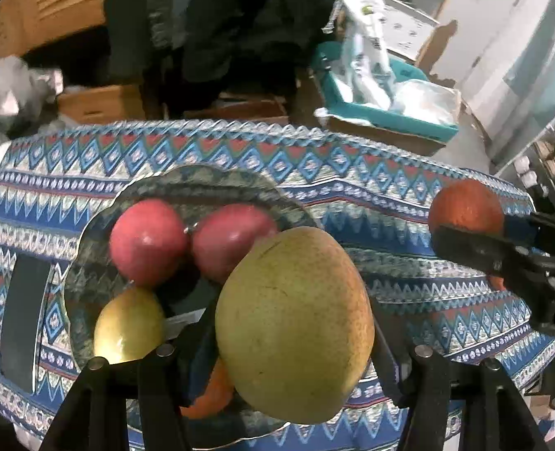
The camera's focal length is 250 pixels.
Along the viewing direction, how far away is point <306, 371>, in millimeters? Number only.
68
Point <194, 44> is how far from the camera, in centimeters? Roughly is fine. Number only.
35
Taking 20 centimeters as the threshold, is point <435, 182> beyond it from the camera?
yes
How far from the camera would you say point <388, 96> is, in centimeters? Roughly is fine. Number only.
49
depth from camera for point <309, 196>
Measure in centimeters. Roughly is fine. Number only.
28
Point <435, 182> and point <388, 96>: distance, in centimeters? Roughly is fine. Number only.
28
